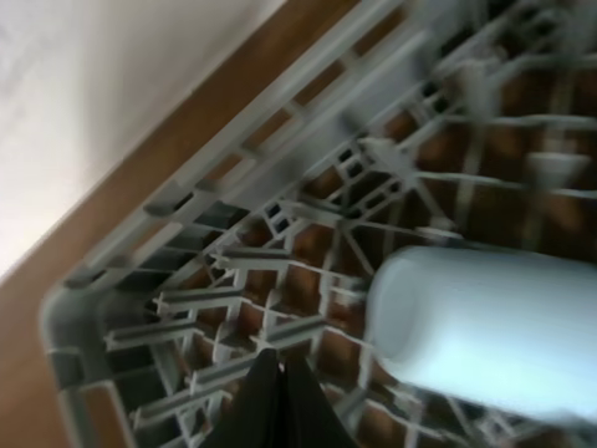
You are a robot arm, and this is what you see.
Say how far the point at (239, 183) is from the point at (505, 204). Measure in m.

0.164

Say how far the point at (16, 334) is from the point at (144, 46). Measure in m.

0.384

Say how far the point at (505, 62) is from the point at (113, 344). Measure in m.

0.343

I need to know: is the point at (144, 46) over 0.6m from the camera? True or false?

False

